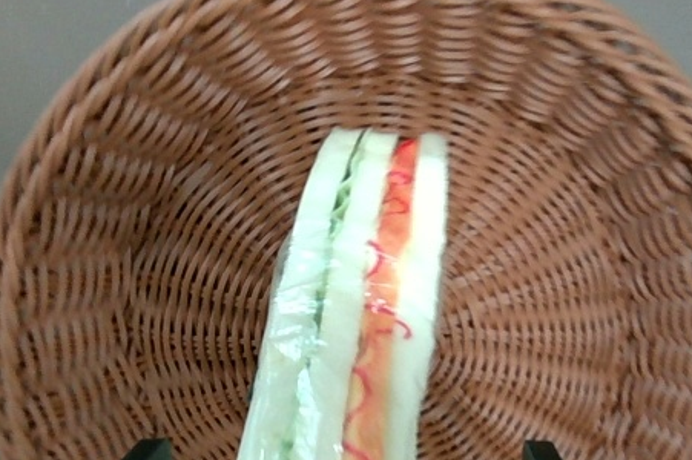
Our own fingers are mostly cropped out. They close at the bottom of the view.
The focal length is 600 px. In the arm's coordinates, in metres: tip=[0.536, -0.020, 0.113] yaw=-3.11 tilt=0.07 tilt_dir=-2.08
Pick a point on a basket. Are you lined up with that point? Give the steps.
Basket: at (608, 330)
Going straight down, the gripper lands at: (351, 452)
Error right in the picture ~ 0.110 m
Error up in the picture ~ 0.011 m
Picture right, in the arm's axes = (cos(yaw), sin(yaw)) = (cos(-3.11), sin(-3.11)) = (-1.000, -0.032)
Picture up, in the arm's axes = (-sin(yaw), cos(yaw)) = (0.032, -1.000)
Move = error right * picture right + error up * picture up = 0.110 * (-1.000, -0.032) + 0.011 * (0.032, -1.000) = (-0.110, -0.015) m
Target = tip + move = (0.536, -0.020) + (-0.110, -0.015) = (0.426, -0.035) m
Distance to move = sqrt((-0.110)**2 + (-0.015)**2) = 0.111 m
Lined up (within 0.02 m)? 0.111 >= 0.02, so no
